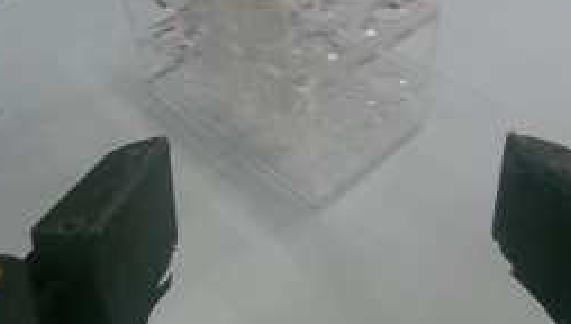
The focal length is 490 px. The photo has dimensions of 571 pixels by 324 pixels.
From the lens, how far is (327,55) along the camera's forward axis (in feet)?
0.65

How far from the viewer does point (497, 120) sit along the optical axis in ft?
0.87

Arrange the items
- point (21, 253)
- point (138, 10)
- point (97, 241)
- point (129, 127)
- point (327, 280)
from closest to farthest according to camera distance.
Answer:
point (97, 241)
point (327, 280)
point (21, 253)
point (129, 127)
point (138, 10)

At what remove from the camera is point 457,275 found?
0.20 meters

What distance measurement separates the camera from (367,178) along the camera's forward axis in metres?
0.24

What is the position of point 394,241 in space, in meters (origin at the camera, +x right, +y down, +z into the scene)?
(0.049, 0.036, 0.216)

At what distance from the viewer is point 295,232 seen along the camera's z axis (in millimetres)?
225

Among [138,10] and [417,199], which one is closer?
[417,199]

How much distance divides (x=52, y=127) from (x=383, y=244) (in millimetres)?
202

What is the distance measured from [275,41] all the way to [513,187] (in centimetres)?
13.2

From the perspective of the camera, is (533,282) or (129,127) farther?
(129,127)

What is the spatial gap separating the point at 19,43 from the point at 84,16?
0.166ft

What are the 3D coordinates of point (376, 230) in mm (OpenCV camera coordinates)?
(42, 31, 222)

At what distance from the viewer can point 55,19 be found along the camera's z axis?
1.243 feet

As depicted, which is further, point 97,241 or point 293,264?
point 293,264

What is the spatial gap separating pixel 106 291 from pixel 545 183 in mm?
75

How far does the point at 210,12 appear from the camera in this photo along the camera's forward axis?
22.8cm

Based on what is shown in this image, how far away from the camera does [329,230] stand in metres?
0.22

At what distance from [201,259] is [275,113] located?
0.08 meters

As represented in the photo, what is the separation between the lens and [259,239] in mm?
224

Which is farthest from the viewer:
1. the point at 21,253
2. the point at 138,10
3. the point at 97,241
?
the point at 138,10

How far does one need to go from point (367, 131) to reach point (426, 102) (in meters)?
0.05

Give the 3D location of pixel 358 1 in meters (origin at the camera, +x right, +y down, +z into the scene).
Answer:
(0.034, -0.074, 0.226)
